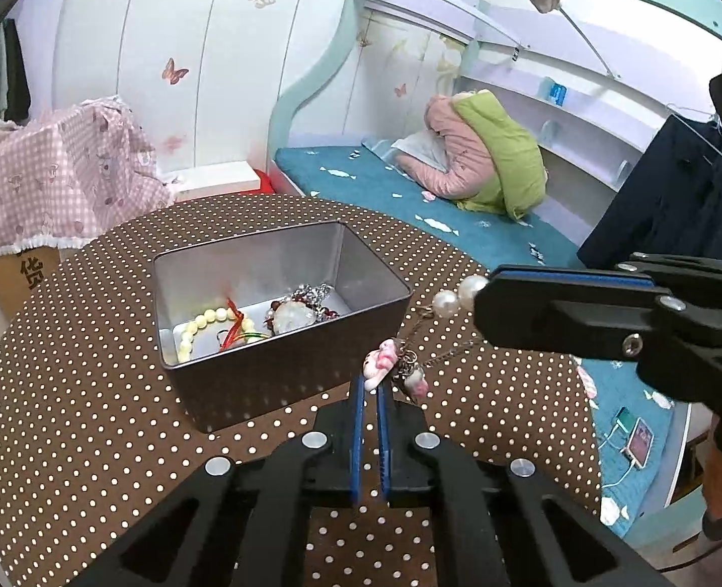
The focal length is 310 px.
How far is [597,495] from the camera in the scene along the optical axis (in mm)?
146

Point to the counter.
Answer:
[92,431]

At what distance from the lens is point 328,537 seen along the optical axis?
123 mm

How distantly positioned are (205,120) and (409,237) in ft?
4.326

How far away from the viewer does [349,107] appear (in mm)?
1455

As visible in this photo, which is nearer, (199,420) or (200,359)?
(200,359)

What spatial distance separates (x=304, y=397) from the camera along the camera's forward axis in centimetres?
18.7

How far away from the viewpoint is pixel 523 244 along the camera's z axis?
1128 millimetres

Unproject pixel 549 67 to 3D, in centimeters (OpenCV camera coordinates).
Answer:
(100.9, -124.0, 109.7)

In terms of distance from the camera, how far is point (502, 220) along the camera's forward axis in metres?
1.263

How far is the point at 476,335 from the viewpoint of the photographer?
262 mm

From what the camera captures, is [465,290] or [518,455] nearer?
[465,290]

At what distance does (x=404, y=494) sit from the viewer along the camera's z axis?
6.4 centimetres

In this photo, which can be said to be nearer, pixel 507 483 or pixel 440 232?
pixel 507 483

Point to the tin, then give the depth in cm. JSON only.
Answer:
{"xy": [289, 375], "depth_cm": 16.1}

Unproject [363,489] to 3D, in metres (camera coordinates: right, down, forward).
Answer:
(0.001, 0.110, 0.149)

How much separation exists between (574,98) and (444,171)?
877 mm

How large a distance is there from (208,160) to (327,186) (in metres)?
0.667

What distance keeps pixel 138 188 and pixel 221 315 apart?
1101 mm
